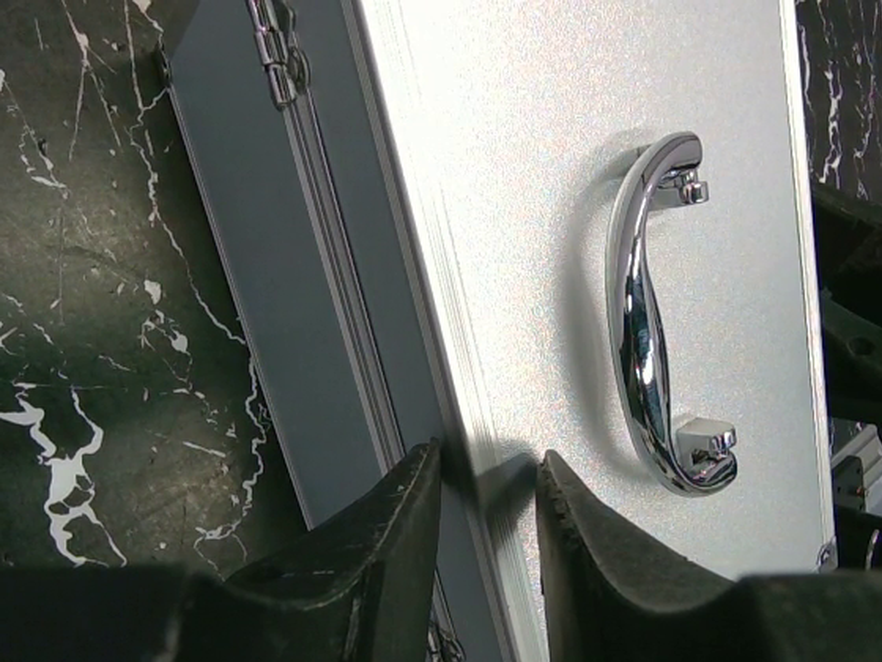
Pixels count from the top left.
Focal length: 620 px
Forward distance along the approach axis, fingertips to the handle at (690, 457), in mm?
14 mm.
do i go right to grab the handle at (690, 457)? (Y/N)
Y.
